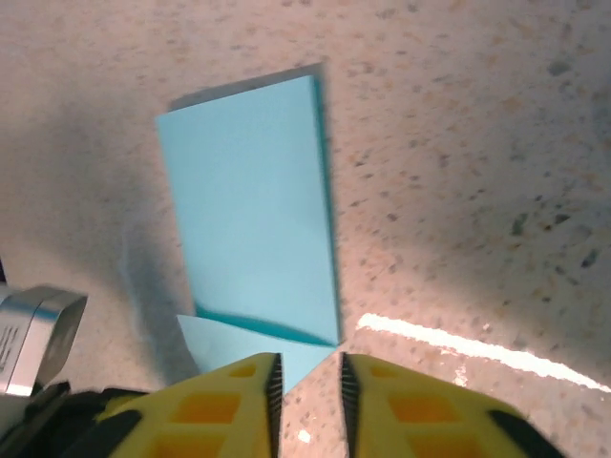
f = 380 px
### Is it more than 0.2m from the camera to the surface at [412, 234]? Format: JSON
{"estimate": false}

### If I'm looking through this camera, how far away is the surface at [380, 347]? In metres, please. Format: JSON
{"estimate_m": 0.129}

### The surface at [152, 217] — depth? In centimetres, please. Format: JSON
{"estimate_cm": 21.9}

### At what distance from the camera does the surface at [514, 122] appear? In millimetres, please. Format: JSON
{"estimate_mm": 88}

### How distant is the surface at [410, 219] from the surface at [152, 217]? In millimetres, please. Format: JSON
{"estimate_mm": 162}

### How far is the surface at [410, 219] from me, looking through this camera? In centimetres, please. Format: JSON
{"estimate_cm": 11.2}

